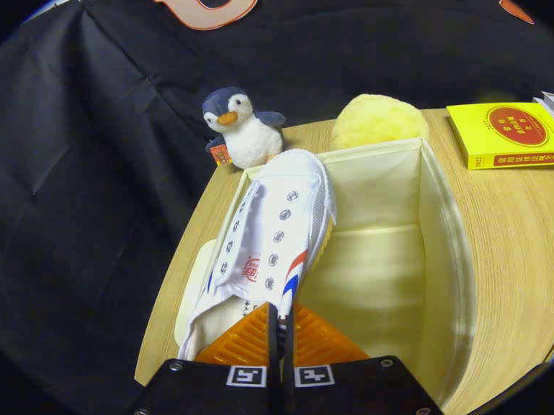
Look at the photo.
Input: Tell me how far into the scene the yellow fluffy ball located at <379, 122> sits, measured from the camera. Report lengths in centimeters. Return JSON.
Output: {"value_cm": 30.9}
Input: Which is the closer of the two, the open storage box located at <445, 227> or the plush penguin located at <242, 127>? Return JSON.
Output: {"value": "open storage box"}
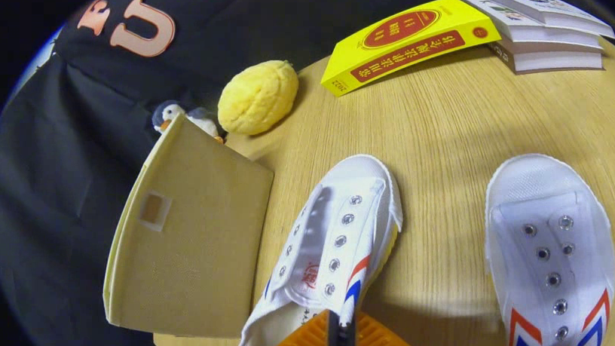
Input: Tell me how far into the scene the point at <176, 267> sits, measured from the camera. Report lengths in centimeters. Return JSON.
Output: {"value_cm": 20.6}
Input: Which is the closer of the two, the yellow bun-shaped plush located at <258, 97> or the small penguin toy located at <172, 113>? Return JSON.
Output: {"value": "yellow bun-shaped plush"}
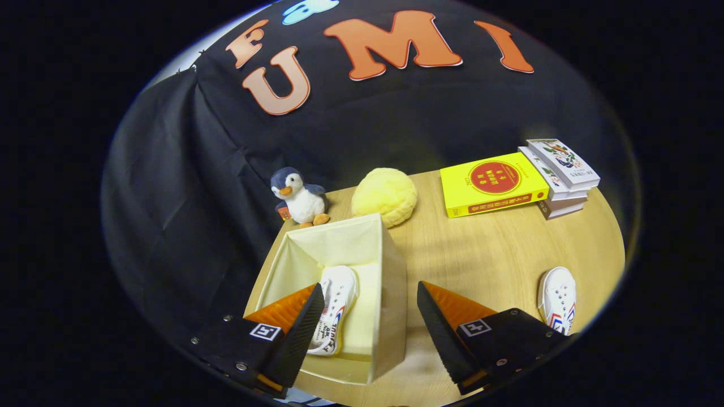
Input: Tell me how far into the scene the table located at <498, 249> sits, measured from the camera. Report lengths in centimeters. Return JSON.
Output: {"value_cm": 30.8}
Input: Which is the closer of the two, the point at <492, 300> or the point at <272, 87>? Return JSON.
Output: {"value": "point at <492, 300>"}
